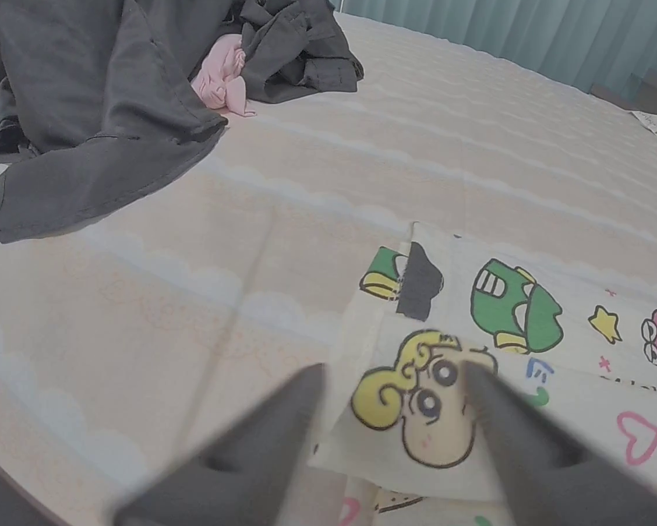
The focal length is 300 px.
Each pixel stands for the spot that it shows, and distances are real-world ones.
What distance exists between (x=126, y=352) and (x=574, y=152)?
0.474m

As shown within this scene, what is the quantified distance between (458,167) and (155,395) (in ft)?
0.799

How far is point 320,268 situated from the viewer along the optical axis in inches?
5.84

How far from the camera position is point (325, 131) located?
238 millimetres

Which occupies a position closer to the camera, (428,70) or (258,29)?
(258,29)

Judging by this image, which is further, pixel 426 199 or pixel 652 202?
pixel 652 202

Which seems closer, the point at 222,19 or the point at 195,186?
the point at 195,186

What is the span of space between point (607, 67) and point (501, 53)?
61.2cm

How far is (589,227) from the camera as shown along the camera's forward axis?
7.43 inches

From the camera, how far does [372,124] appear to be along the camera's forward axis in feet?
0.844

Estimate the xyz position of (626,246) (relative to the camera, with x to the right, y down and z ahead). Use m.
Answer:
(0.246, -0.004, 0.177)

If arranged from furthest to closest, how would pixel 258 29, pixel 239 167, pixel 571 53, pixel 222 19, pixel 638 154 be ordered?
pixel 571 53 → pixel 638 154 → pixel 258 29 → pixel 222 19 → pixel 239 167

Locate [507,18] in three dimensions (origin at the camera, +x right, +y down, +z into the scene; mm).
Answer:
(724, -1033, 866)

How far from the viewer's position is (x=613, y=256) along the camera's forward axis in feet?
0.551

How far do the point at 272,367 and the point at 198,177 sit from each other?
129 mm

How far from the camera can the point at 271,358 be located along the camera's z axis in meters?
0.118

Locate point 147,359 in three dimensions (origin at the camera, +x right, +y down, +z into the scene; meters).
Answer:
(-0.071, 0.038, 0.111)

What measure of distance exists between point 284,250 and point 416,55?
0.585m

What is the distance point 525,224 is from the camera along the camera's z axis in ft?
0.601

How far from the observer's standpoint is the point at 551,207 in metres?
0.201

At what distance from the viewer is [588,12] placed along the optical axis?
704 millimetres

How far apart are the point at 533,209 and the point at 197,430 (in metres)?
0.245

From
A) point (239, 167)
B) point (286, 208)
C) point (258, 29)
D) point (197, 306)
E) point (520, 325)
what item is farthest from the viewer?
point (258, 29)
